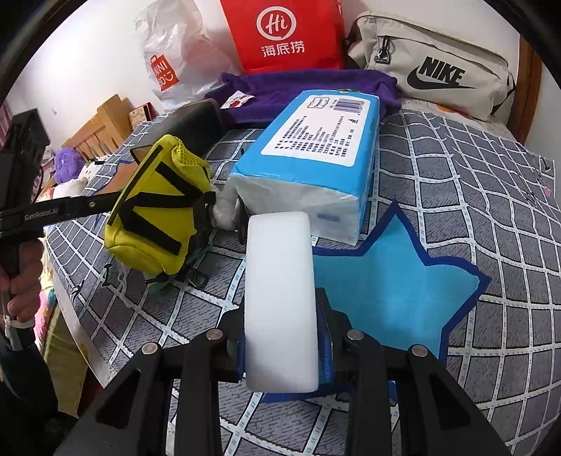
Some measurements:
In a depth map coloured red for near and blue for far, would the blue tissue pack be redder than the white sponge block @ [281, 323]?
No.
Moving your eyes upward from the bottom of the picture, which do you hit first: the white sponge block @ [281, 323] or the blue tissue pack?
The white sponge block.
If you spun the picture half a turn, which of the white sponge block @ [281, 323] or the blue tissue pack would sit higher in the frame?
The white sponge block.
